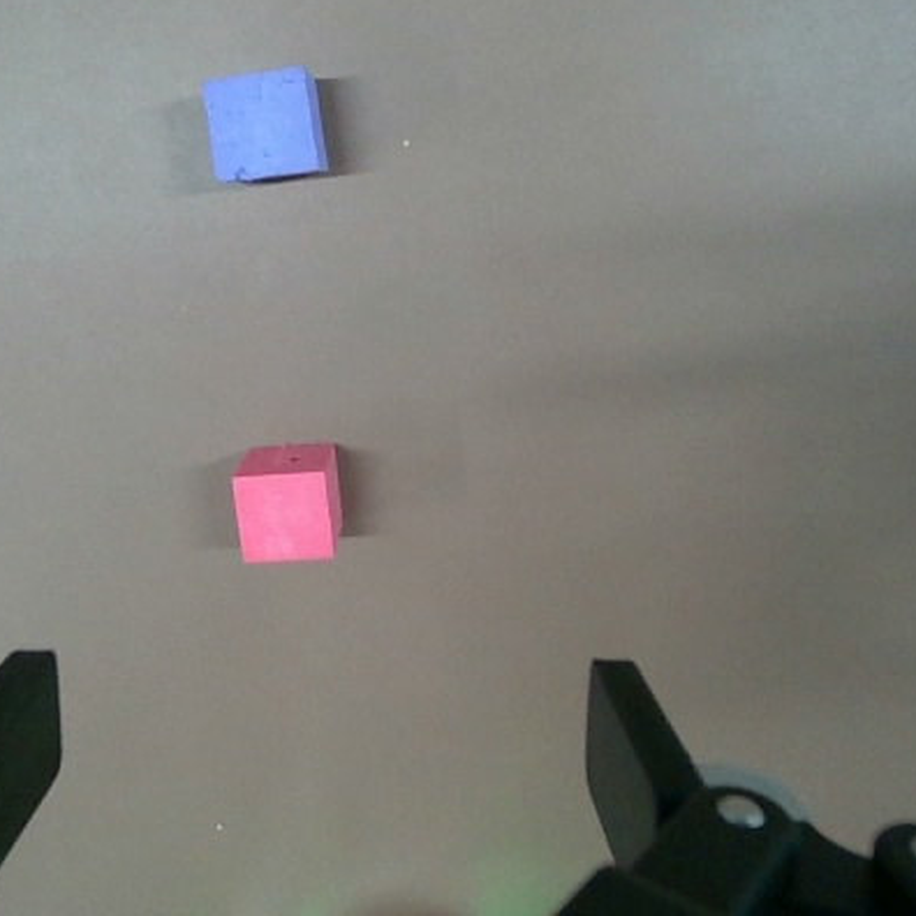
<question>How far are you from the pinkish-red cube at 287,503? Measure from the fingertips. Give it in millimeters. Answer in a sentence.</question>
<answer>The separation between the fingertips and the pinkish-red cube at 287,503 measures 410 millimeters.</answer>
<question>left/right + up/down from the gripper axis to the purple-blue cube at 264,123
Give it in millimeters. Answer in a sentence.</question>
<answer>Aligning the claw with the purple-blue cube at 264,123 in gripper coordinates takes 59 millimeters left and 174 millimeters up.</answer>
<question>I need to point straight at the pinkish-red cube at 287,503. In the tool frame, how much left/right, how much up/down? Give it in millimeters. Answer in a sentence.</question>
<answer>Aligning the claw with the pinkish-red cube at 287,503 in the gripper's own frame takes 50 millimeters left and 57 millimeters down.</answer>
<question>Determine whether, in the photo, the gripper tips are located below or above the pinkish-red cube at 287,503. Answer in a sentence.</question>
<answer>In the photo, the gripper tips are below the pinkish-red cube at 287,503.</answer>
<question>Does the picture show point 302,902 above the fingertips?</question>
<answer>No.</answer>
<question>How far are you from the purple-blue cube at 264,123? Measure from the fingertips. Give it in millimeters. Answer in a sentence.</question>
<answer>The separation between the fingertips and the purple-blue cube at 264,123 measures 416 millimeters.</answer>
